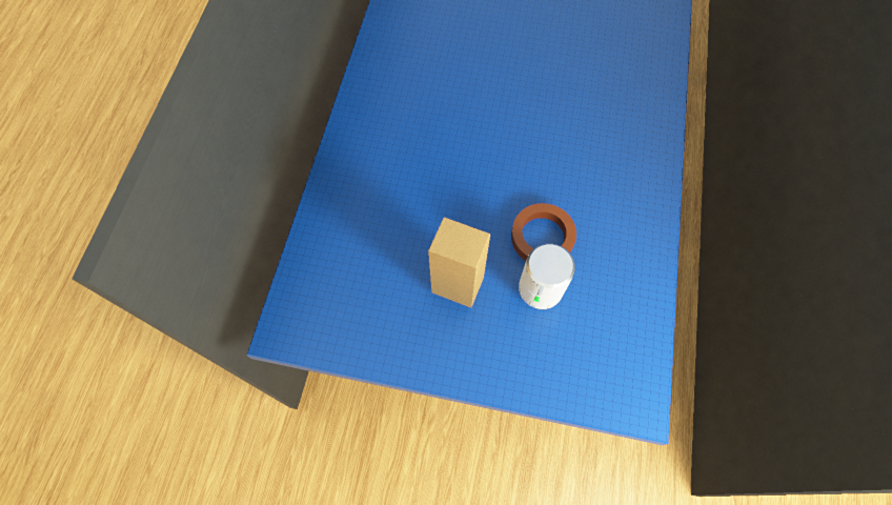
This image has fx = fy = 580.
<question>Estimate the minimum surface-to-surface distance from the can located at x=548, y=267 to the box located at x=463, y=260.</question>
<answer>Approximately 6.1 cm</answer>
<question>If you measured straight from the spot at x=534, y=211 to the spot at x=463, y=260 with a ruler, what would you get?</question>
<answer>Approximately 25.6 cm</answer>
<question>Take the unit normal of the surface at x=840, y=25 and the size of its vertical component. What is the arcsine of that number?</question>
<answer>Approximately 0°</answer>
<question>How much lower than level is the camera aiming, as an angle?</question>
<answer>Approximately 67°</answer>
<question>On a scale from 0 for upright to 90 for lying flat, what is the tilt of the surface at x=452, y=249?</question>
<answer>Approximately 90°</answer>
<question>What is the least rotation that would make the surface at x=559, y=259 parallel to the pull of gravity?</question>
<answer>Approximately 90°</answer>
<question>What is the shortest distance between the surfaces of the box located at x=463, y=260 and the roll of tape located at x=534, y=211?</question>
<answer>Approximately 7.6 cm</answer>
